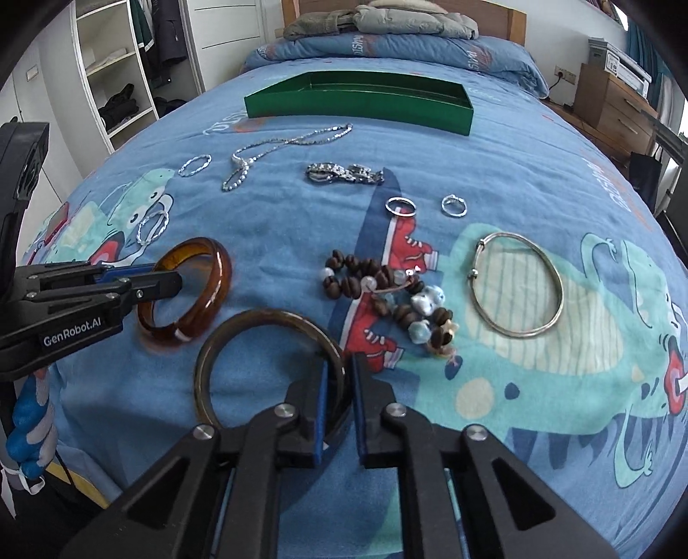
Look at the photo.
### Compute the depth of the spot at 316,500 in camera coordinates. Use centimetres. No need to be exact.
9 cm

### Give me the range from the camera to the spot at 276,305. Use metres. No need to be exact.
0.13 m

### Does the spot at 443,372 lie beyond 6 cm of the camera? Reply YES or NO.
YES

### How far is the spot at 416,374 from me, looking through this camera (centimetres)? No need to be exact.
11 cm

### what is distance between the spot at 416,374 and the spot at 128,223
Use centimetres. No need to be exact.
29 cm

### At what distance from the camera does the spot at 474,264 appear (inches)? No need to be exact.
5 in

